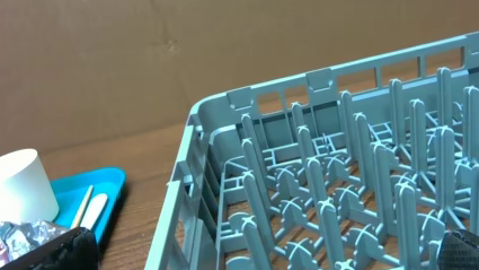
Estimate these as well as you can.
How far sideways must you move the gripper to be aligned with the cup seen at x=7, y=184? (Unit: m)

left 0.281

What's the approach-axis offset to the cup seen at x=7, y=184 from the fingertips? (Unit: m)

0.248

